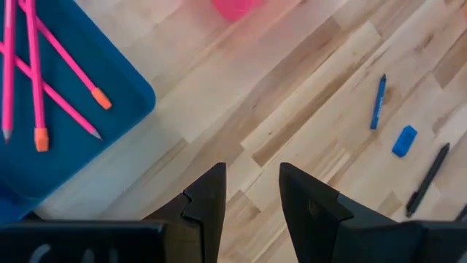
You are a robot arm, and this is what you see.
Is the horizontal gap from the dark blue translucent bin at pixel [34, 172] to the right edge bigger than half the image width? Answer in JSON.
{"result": "yes"}
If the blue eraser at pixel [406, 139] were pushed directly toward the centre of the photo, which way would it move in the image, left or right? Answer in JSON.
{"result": "left"}
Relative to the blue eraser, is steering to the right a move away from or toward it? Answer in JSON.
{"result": "toward"}
